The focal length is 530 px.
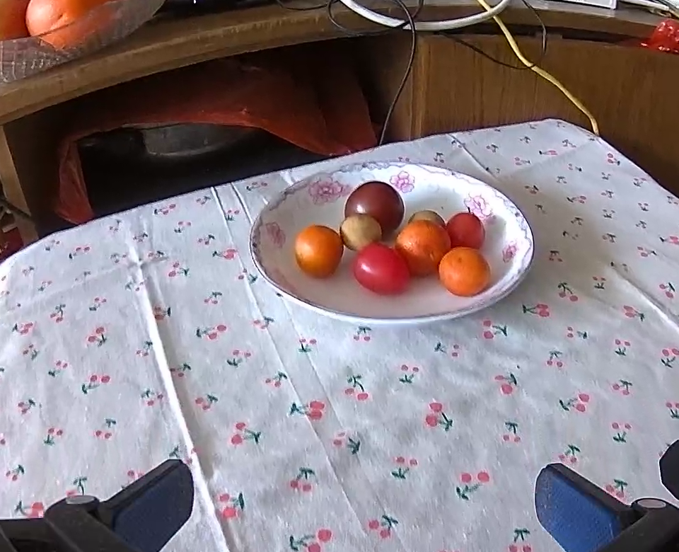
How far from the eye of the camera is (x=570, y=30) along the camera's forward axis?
0.488 metres

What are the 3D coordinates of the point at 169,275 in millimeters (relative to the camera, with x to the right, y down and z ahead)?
(-121, -2, 363)

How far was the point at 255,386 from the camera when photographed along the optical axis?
28.3 cm

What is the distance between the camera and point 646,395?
0.259 meters

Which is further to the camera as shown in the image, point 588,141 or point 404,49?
point 404,49

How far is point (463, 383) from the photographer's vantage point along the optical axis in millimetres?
278

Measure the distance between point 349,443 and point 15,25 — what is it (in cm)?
42.4

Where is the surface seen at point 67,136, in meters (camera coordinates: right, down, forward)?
(-0.280, -0.151, 0.483)

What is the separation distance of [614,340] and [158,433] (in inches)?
10.73

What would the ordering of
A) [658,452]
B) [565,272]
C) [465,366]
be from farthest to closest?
[565,272] → [465,366] → [658,452]

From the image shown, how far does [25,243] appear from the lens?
0.473 m

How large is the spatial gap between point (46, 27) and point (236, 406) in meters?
0.342

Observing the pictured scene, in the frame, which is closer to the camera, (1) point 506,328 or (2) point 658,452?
(2) point 658,452

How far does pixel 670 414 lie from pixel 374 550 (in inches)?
7.16

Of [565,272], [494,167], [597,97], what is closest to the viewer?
[565,272]

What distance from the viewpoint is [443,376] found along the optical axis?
28.5cm

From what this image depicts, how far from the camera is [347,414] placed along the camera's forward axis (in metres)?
0.266

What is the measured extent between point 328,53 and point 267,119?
8.95 inches

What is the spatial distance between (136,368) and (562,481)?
25.3cm

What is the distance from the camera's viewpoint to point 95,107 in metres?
0.516

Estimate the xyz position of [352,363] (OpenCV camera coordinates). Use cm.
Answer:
(0.7, 4.9, 29.4)

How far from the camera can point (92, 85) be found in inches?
15.98

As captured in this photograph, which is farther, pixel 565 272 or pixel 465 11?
pixel 465 11
